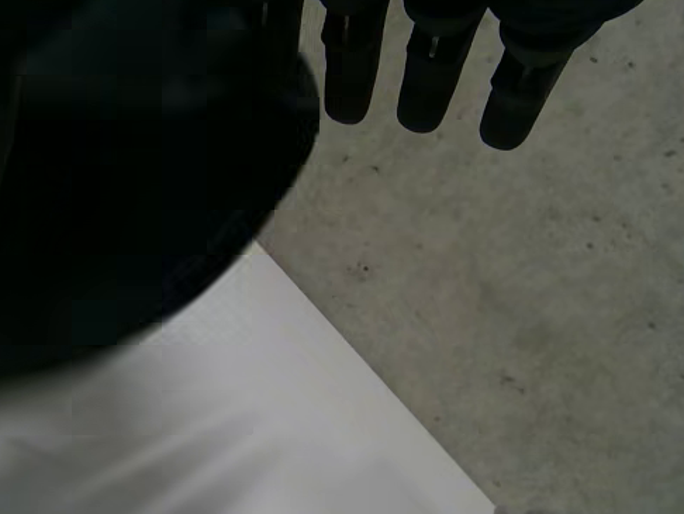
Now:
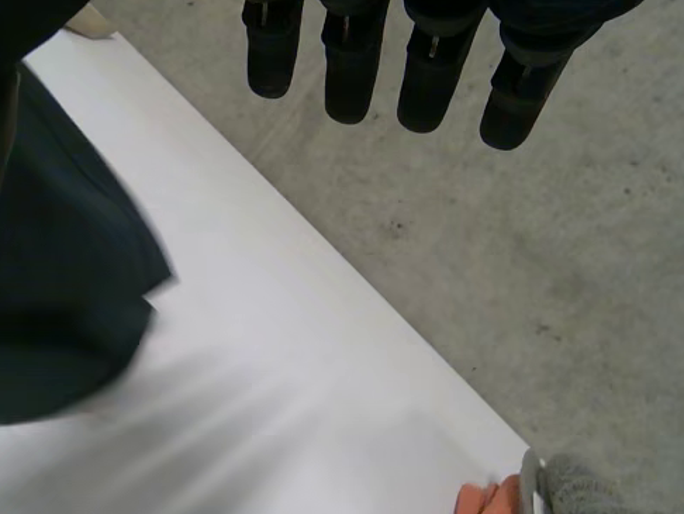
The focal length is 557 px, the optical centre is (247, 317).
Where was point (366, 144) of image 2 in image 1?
[335, 185]
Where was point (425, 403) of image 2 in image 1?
[390, 452]
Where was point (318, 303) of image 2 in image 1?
[282, 341]
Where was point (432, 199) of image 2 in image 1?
[399, 243]
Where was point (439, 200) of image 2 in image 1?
[406, 245]
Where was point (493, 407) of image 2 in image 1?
[455, 460]
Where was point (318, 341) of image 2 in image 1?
[281, 380]
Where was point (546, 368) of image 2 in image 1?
[510, 420]
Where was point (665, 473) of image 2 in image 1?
out of view
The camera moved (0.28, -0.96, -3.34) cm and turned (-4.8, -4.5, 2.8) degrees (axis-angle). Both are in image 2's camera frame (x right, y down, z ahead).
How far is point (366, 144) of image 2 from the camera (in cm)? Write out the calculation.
In image 1: (335, 185)
Lens distortion: small
Corrected for the turn = (335, 185) rotated by (4.8, 4.5, -2.8) degrees = (375, 127)
Parallax in y = 127 - 144 = -17 px
Pixels from centre = 127 - 317 = -190 px
Depth = (focal length * move down - pixels from centre * move ahead) / parallax = (557 * (-0.96) - (-190) * (-3.34)) / (-17) = (-534.72 - 634.6) / (-17) = -1169.32 / (-17) = 68.8 cm
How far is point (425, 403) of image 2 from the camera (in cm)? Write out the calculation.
In image 1: (390, 452)
Lens distortion: small
Corrected for the turn = (390, 452) rotated by (4.8, 4.5, -2.8) degrees = (440, 398)
Parallax in x = 440 - 425 = 15 px
Pixels from centre = 440 - 247 = 193 px
Depth = (focal length * move right - pixels from centre * move ahead) / parallax = (557 * 0.28 - 193 * (-3.34)) / 15 = (155.96 - (-644.62)) / 15 = 800.58 / 15 = 53.4 cm
